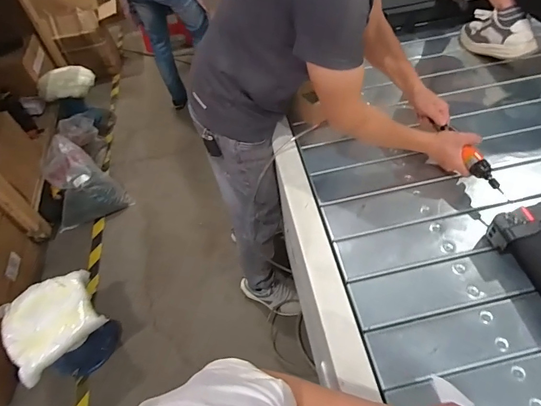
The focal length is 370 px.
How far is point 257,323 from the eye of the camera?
59.48 inches

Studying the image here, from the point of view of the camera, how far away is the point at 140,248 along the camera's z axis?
207.0cm

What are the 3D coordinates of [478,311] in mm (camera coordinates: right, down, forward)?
(393, 204, 695)

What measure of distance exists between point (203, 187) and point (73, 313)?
1.007 meters

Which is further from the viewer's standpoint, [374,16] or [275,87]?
[374,16]

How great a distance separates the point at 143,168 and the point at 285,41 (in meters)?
1.475

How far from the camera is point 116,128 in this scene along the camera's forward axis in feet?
8.034

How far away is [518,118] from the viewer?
1021 millimetres

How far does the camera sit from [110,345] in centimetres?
146.3

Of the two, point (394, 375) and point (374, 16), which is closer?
point (394, 375)

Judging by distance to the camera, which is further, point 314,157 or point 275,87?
point 314,157

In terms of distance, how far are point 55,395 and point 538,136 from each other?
1.785 m

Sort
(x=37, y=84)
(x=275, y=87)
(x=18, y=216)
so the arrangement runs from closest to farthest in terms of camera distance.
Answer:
(x=275, y=87) → (x=18, y=216) → (x=37, y=84)

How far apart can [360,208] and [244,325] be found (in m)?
0.863

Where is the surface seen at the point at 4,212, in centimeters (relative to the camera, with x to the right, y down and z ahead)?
(-112.1, 3.7, 163.1)

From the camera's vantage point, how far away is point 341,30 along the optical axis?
0.670 meters

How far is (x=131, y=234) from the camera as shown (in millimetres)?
2051

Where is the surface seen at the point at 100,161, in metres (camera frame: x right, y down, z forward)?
(-1.001, -0.247, 2.244)

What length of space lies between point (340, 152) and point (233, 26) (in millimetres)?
424

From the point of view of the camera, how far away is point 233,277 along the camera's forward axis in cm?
157.4

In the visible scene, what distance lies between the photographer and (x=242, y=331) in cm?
151.9

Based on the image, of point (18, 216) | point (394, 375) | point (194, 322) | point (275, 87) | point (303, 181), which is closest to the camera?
point (394, 375)

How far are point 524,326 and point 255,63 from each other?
0.736 metres
